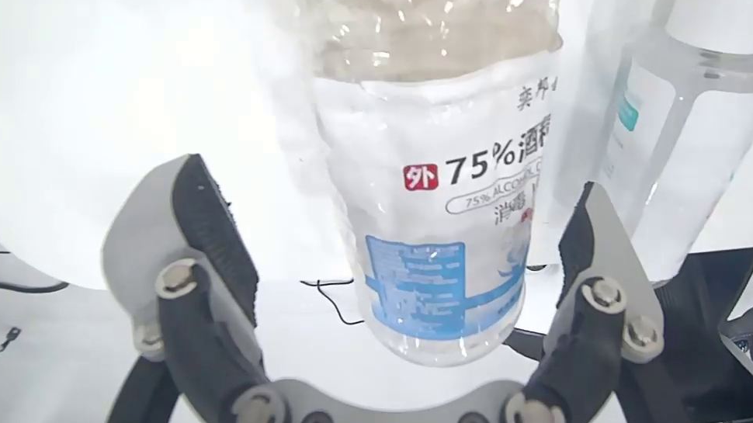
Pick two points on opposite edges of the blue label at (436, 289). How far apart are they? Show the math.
Actual span ≈ 5.0 cm
Edges: (368, 285), (518, 296)
Apparent span = sqrt((518 - 368)^2 + (296 - 285)^2) = 150 px
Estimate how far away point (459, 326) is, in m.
0.115
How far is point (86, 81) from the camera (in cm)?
14.1
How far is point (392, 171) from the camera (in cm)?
8.0
